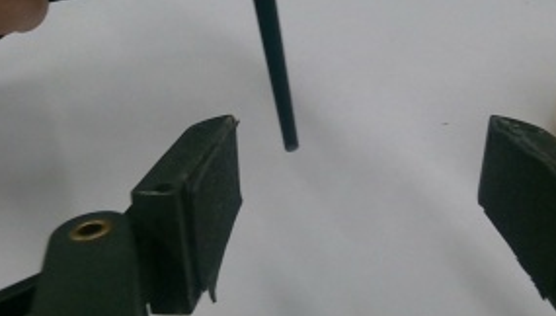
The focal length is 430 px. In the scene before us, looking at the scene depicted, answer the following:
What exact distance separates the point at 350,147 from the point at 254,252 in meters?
0.077

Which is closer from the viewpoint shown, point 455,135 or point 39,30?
point 455,135

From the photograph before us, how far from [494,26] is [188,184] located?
31.3cm

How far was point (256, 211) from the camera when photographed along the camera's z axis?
0.194m

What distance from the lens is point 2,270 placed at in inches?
7.34

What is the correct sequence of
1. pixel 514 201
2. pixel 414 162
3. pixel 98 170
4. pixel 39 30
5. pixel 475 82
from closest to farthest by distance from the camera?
1. pixel 514 201
2. pixel 414 162
3. pixel 98 170
4. pixel 475 82
5. pixel 39 30

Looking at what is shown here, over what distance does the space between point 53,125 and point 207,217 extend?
0.703 feet

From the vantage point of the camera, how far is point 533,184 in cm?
7.9

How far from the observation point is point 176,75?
29.1 centimetres

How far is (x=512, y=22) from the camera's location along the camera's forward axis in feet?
1.017

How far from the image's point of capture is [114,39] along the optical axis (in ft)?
1.117

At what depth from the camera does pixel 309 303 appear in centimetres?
15.8

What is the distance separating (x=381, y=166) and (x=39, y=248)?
6.09 inches

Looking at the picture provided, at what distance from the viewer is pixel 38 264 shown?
0.187 metres

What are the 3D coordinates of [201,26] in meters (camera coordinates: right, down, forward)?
(-0.061, -0.107, 0.346)

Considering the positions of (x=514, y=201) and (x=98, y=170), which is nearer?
(x=514, y=201)

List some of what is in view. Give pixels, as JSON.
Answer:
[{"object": "brush", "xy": [270, 49]}]

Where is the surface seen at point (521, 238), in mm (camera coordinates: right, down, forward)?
(51, 17, 85)
